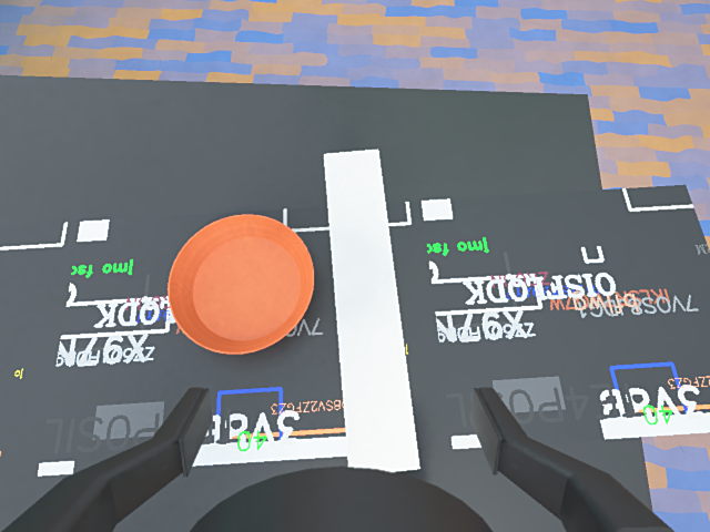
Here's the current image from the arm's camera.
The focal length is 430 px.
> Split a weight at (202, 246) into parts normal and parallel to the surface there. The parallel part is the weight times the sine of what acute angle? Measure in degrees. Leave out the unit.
55
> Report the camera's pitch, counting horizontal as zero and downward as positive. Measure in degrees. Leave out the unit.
71
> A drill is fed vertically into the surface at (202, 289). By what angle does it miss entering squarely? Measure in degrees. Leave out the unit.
0
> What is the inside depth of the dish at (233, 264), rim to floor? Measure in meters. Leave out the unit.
0.018
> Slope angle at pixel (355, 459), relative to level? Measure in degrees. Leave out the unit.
1
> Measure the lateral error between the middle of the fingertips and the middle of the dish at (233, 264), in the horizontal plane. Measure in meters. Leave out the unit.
0.131
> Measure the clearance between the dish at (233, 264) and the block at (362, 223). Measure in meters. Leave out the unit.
0.019
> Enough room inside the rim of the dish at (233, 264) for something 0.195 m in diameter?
no
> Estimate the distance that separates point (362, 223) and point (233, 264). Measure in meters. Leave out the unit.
0.172
